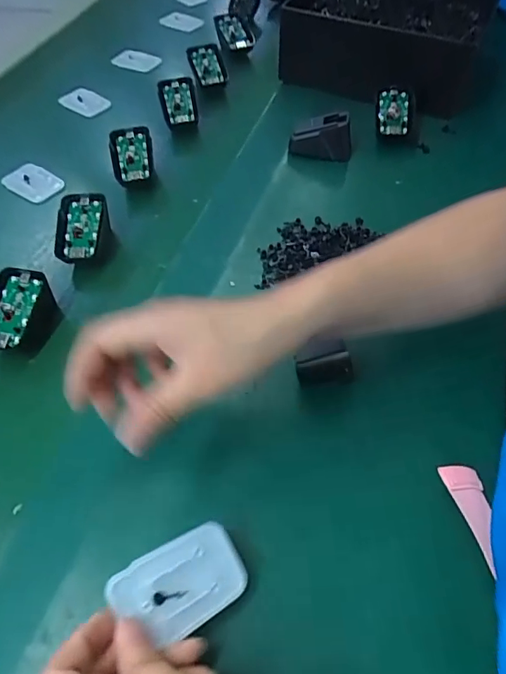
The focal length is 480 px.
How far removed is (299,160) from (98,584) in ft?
1.446

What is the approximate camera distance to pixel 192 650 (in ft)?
0.823

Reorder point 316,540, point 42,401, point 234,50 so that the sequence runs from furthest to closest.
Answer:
point 234,50
point 42,401
point 316,540

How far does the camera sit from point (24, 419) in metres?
0.367

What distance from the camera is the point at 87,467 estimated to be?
1.074ft

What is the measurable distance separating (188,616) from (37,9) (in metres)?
0.993

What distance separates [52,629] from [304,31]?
2.027 feet

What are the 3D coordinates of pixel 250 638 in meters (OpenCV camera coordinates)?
(-0.002, 0.178, 0.286)

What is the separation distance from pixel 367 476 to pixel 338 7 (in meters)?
0.564

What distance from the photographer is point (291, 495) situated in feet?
1.103

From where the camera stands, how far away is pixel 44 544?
311 millimetres

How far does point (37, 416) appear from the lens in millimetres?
365

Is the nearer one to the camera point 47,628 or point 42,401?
point 47,628

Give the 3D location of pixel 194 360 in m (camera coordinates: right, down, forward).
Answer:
(-0.032, 0.013, 0.268)

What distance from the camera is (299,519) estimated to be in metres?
0.328

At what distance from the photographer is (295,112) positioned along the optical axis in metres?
0.604

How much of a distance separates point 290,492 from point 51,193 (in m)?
0.405

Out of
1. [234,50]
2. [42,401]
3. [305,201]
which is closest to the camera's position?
[42,401]

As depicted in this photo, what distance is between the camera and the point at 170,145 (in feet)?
1.894

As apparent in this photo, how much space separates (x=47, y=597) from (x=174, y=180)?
1.498 feet

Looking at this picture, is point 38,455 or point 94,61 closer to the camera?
point 38,455

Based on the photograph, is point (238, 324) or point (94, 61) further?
point (94, 61)

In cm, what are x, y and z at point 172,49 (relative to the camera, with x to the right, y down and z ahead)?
(-13.2, -47.3, 79.5)
